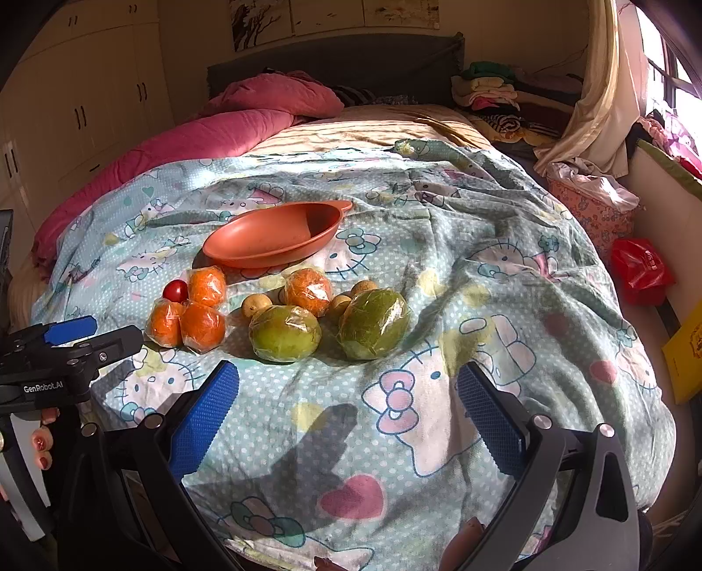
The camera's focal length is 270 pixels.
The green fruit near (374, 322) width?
2 inches
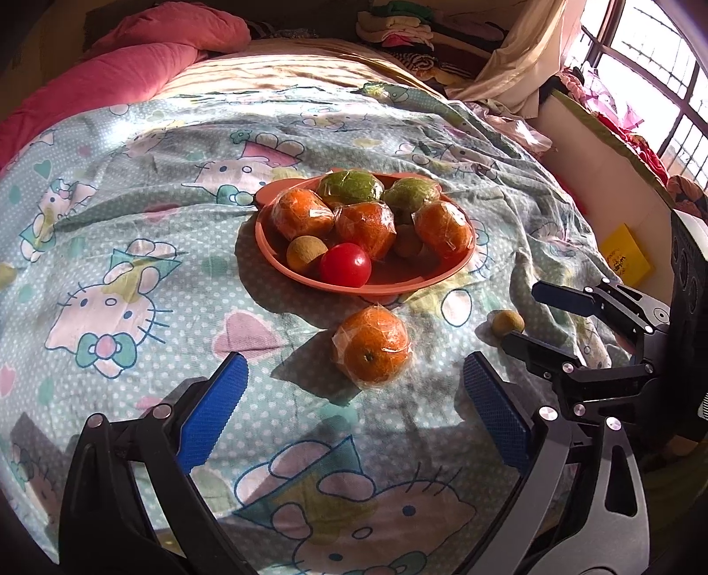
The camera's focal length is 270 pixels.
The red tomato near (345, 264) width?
1 inch
